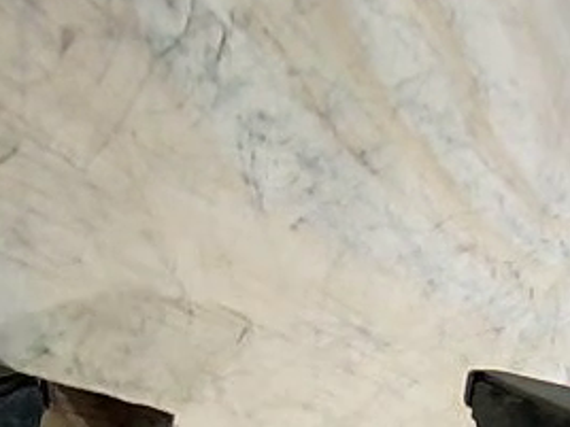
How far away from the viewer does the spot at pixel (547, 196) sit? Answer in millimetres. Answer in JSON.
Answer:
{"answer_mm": 157}
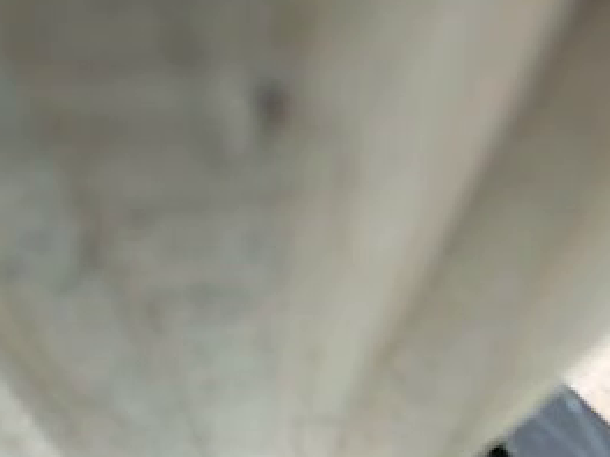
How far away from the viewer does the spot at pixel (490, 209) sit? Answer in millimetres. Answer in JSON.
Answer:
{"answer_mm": 48}
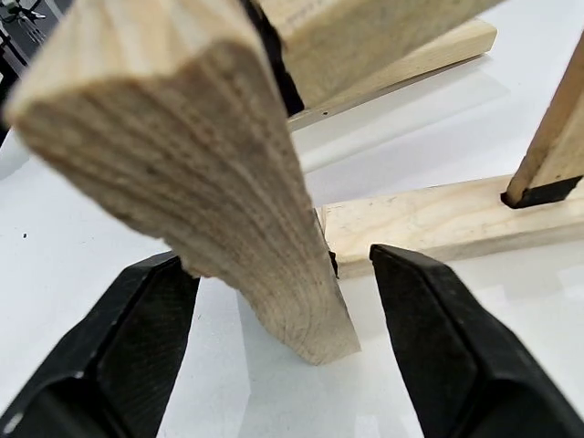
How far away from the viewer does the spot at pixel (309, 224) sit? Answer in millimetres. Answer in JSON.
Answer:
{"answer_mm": 61}
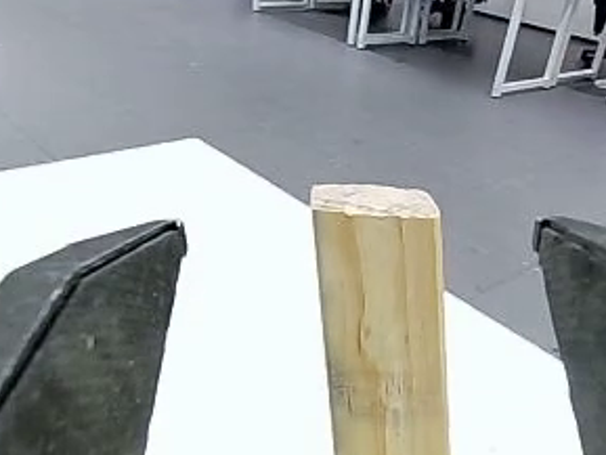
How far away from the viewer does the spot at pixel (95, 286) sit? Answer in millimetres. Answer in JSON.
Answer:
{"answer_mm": 76}
